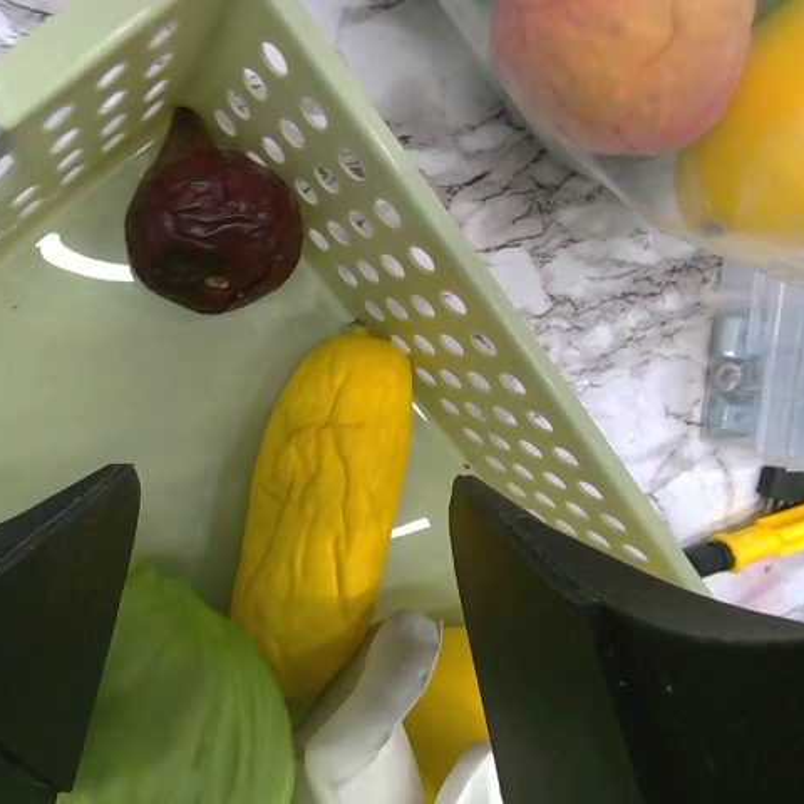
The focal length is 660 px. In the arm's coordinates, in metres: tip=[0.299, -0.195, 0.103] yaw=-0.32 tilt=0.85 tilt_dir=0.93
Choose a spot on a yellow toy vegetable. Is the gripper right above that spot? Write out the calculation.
Yellow toy vegetable: at (329, 488)
Going straight down, the gripper lands at: (216, 446)
Offset right in the picture ≈ 0.026 m
Offset up in the picture ≈ -0.008 m
Picture right, in the arm's axes = (cos(yaw), sin(yaw)) = (cos(-0.32), sin(-0.32)) = (0.949, -0.315)
Picture up, in the arm's axes = (-sin(yaw), cos(yaw)) = (0.315, 0.949)
Move = offset right * picture right + offset up * picture up = 0.026 * (0.949, -0.315) + (-0.008) * (0.315, 0.949) = (0.022, -0.016) m
New position = tip + move = (0.299, -0.195) + (0.022, -0.016) = (0.321, -0.211) m
Distance to move = sqrt(0.022^2 + (-0.016)^2) = 0.027 m
Lined up (within 0.02 m)? 0.027 >= 0.02, so no
